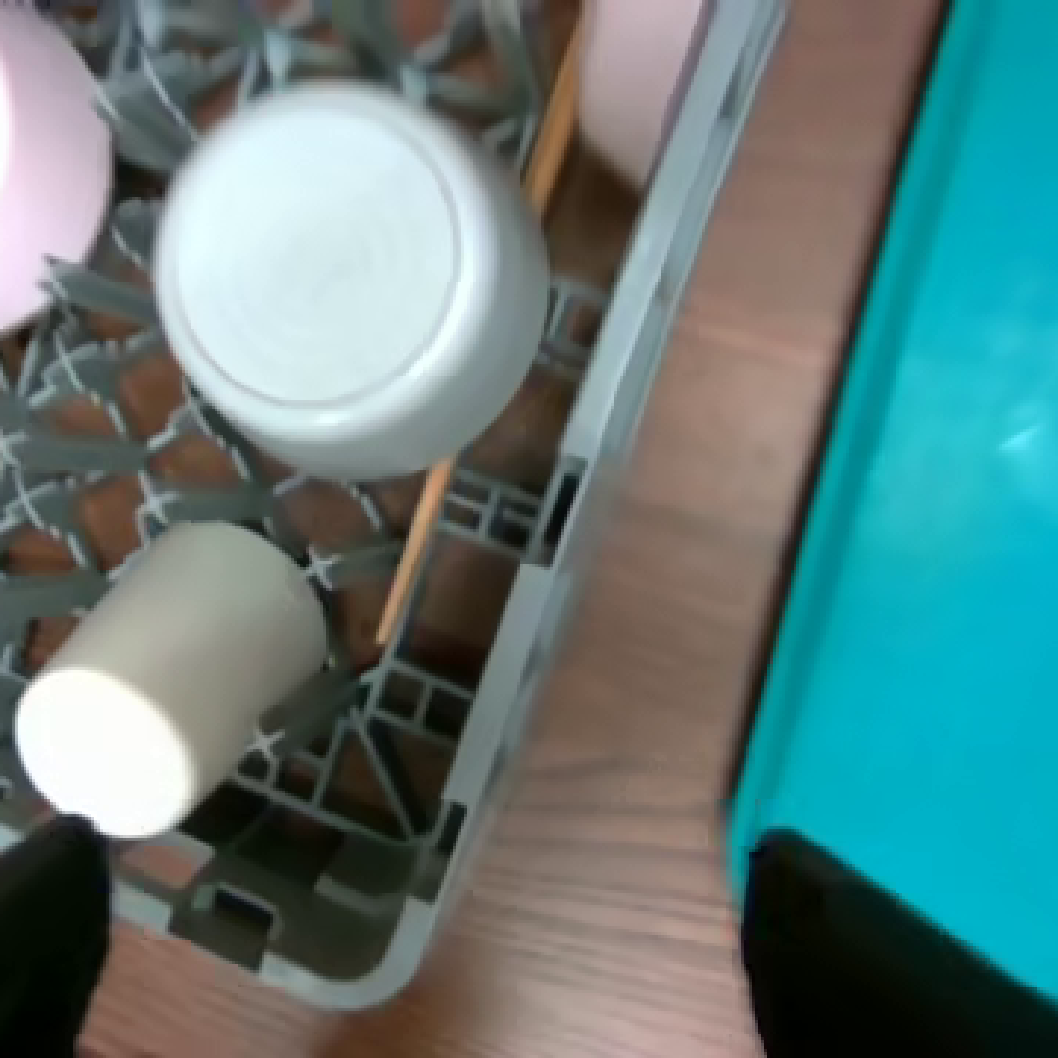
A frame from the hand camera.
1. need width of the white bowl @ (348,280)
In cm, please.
11.3 cm
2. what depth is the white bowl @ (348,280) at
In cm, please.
25.5 cm
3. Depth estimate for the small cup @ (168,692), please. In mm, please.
262 mm
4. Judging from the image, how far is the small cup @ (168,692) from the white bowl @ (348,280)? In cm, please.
12.2 cm
